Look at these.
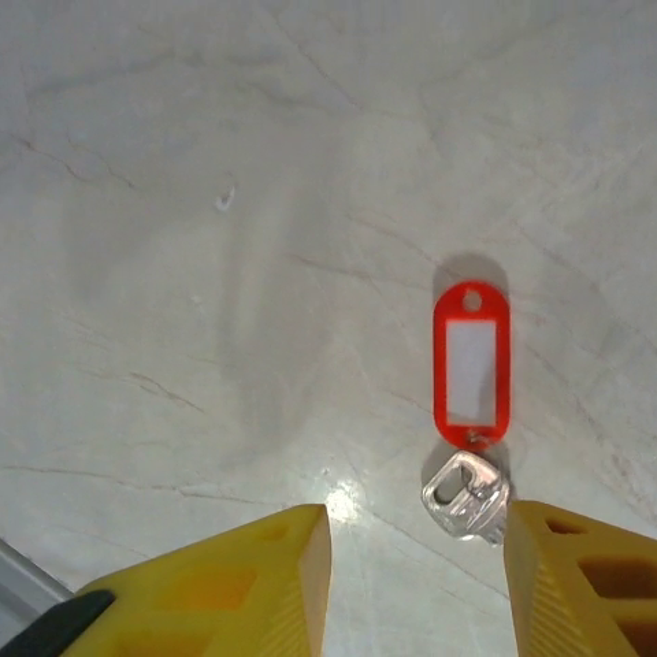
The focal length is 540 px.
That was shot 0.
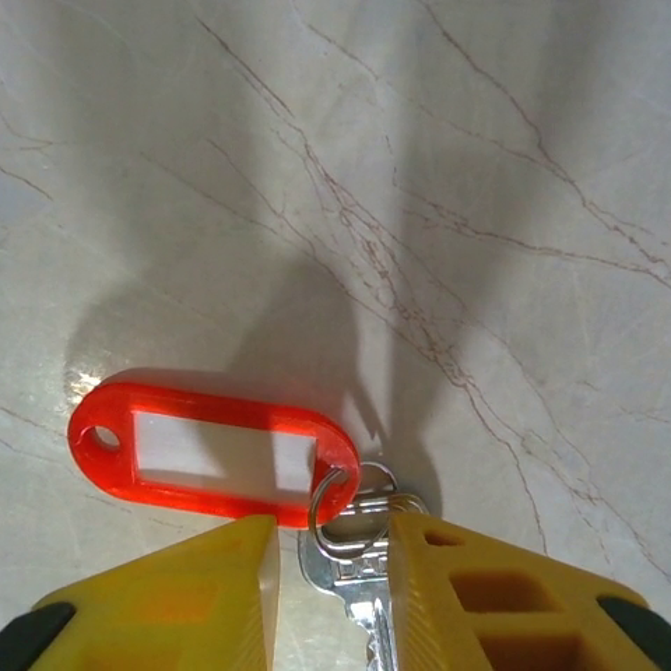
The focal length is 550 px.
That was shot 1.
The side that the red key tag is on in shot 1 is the left.
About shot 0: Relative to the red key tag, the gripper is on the left.
